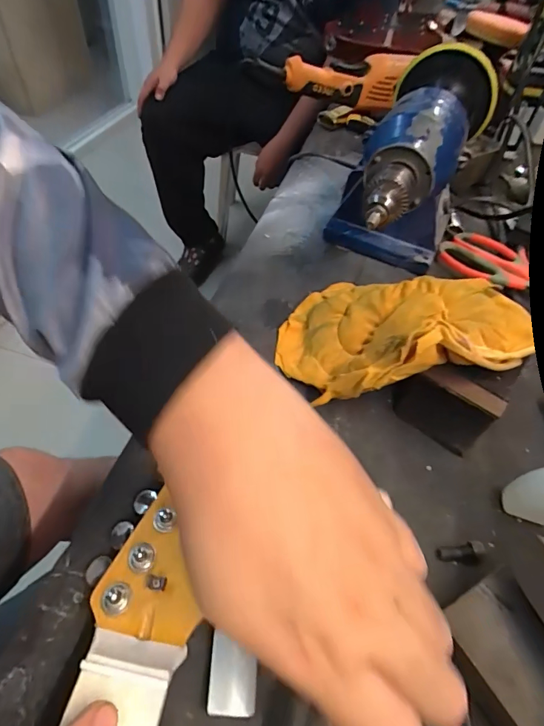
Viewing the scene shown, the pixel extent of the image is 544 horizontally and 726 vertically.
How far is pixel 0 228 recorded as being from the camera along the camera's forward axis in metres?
0.17

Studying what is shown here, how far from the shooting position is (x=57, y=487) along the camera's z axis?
1.969 ft

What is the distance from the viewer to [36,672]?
22.5cm

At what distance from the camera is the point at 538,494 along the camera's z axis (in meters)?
0.28

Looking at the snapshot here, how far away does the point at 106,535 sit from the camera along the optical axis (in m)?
0.27

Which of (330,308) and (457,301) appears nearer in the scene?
(457,301)

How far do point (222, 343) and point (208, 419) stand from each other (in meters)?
0.03

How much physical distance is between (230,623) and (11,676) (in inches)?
6.20

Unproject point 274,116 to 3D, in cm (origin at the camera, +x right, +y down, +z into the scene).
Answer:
(0.6, -73.6, 124.3)

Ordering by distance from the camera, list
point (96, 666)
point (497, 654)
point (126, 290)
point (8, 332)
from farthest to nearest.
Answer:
point (8, 332)
point (497, 654)
point (96, 666)
point (126, 290)

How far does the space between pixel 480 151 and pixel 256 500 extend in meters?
0.61

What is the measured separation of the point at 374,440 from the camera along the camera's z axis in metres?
0.33

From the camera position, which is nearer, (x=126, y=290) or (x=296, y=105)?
(x=126, y=290)

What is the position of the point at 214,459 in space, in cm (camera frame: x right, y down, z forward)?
(-2.3, 3.7, 16.2)

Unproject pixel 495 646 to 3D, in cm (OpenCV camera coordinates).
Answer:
(12.0, 15.2, 22.3)

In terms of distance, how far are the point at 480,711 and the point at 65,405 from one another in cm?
139.2

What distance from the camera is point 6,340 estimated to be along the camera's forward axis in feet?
4.28

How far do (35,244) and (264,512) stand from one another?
0.14m

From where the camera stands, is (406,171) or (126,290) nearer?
(126,290)

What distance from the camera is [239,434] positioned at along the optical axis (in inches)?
6.52

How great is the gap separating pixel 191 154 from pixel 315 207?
103.2 centimetres

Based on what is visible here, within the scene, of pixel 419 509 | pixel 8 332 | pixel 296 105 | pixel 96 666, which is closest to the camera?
pixel 96 666

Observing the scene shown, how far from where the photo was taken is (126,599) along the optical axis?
0.23 m
